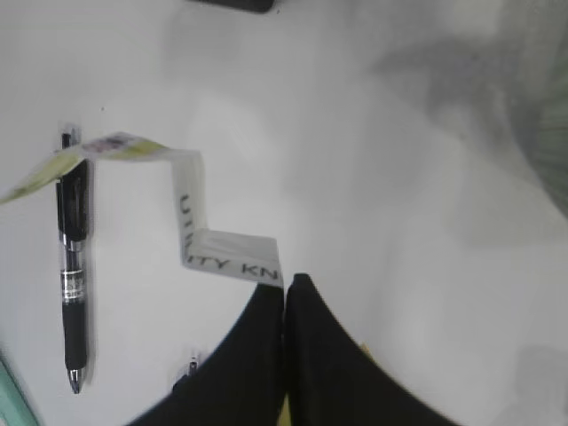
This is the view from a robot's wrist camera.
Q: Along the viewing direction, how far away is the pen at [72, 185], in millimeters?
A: That's 237 mm.
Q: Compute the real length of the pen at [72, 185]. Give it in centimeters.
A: Around 12.5 cm long.
